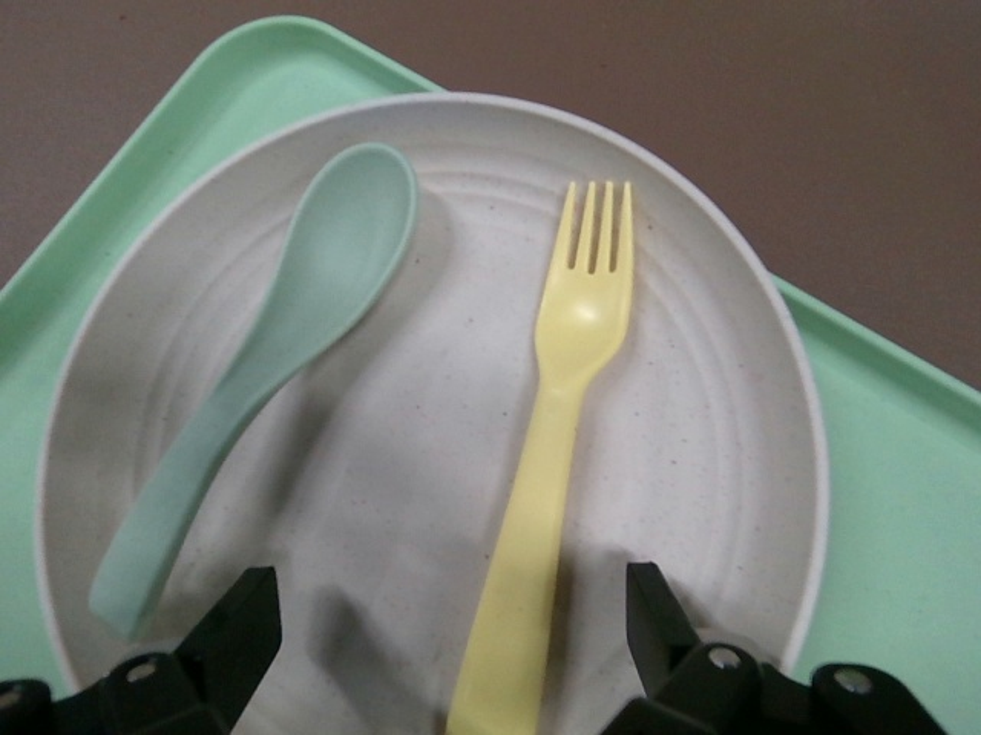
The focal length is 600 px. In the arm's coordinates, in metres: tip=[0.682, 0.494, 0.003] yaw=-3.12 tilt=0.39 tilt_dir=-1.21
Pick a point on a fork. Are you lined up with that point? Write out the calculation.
Fork: at (584, 313)
Spot straight below the gripper: (455, 585)
Gap right in the image: about 0.040 m
Gap up in the image: about 0.072 m
Image right, in the arm's axes = (cos(yaw), sin(yaw)) = (cos(-3.12), sin(-3.12)) = (-1.000, -0.022)
Image up, in the arm's axes = (-sin(yaw), cos(yaw)) = (0.022, -1.000)
Move = gap right * image right + gap up * image up = 0.040 * (-1.000, -0.022) + 0.072 * (0.022, -1.000) = (-0.038, -0.073) m
New position = tip + move = (0.682, 0.494) + (-0.038, -0.073) = (0.644, 0.421) m
Length of the move = sqrt((-0.038)^2 + (-0.073)^2) = 0.082 m
Lined up (within 0.02 m)? 0.082 >= 0.02, so no
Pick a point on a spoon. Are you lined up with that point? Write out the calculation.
Spoon: at (353, 222)
Spot straight below the gripper: (455, 585)
Gap right in the image: about -0.026 m
Gap up in the image: about 0.103 m
Image right, in the arm's axes = (cos(yaw), sin(yaw)) = (cos(-3.12), sin(-3.12)) = (-1.000, -0.022)
Image up, in the arm's axes = (-sin(yaw), cos(yaw)) = (0.022, -1.000)
Move = gap right * image right + gap up * image up = -0.026 * (-1.000, -0.022) + 0.103 * (0.022, -1.000) = (0.028, -0.102) m
New position = tip + move = (0.682, 0.494) + (0.028, -0.102) = (0.710, 0.392) m
Length of the move = sqrt(0.028^2 + (-0.102)^2) = 0.106 m
Lined up (within 0.02 m)? 0.106 >= 0.02, so no
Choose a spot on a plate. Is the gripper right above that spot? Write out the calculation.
Plate: at (365, 483)
Spot straight below the gripper: (455, 585)
Gap right in the image: about -0.024 m
Gap up in the image: about 0.029 m
Image right, in the arm's axes = (cos(yaw), sin(yaw)) = (cos(-3.12), sin(-3.12)) = (-1.000, -0.022)
Image up, in the arm's axes = (-sin(yaw), cos(yaw)) = (0.022, -1.000)
Move = gap right * image right + gap up * image up = -0.024 * (-1.000, -0.022) + 0.029 * (0.022, -1.000) = (0.025, -0.028) m
New position = tip + move = (0.682, 0.494) + (0.025, -0.028) = (0.707, 0.466) m
Length of the move = sqrt(0.025^2 + (-0.028)^2) = 0.038 m
Lined up (within 0.02 m)? 0.038 >= 0.02, so no
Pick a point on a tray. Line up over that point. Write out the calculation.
Tray: at (900, 593)
Spot straight below the gripper: (455, 585)
Gap right in the image: about 0.114 m
Gap up in the image: about -0.001 m
Image right, in the arm's axes = (cos(yaw), sin(yaw)) = (cos(-3.12), sin(-3.12)) = (-1.000, -0.022)
Image up, in the arm's axes = (-sin(yaw), cos(yaw)) = (0.022, -1.000)
Move = gap right * image right + gap up * image up = 0.114 * (-1.000, -0.022) + (-0.001) * (0.022, -1.000) = (-0.114, -0.002) m
New position = tip + move = (0.682, 0.494) + (-0.114, -0.002) = (0.568, 0.492) m
Length of the move = sqrt((-0.114)^2 + (-0.002)^2) = 0.114 m
Lined up already (within 0.02 m)? 0.114 >= 0.02, so no
